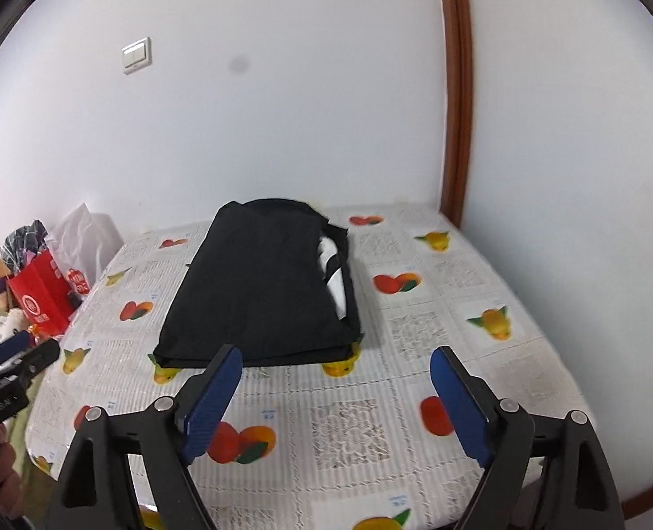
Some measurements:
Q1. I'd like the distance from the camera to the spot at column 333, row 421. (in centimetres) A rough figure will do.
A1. About 27cm.

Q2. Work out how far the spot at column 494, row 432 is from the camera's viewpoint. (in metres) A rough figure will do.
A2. It's roughly 0.06m from the lens.

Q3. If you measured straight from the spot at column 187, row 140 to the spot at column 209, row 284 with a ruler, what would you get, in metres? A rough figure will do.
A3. Best guess: 0.45m.

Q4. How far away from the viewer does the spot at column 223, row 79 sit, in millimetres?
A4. 521mm or so.

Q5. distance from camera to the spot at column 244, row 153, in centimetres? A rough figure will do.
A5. Close to 64cm.

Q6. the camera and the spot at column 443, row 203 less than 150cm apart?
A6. Yes

